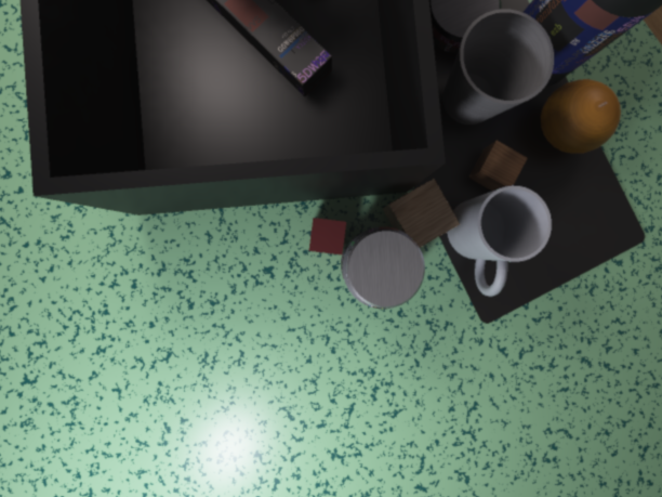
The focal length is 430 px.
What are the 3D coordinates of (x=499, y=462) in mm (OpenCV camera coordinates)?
(195, 245, 494)

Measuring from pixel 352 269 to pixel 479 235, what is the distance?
0.121m

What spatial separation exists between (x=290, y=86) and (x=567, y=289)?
400 millimetres

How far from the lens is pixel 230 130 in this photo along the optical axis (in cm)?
49.1

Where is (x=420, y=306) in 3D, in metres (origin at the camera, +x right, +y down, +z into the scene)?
(0.104, 0.067, 0.495)

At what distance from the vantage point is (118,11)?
0.453 meters

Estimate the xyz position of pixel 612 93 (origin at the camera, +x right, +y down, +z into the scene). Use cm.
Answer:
(29.5, -16.1, 42.5)

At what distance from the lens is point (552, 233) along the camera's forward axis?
0.492m

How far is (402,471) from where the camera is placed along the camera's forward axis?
0.494 metres

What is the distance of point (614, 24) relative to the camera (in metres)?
0.349

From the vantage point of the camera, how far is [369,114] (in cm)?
49.0

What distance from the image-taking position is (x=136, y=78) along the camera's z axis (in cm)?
48.6

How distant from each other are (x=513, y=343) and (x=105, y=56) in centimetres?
52.0

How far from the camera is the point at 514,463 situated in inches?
19.44

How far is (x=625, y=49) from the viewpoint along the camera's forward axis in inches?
19.46
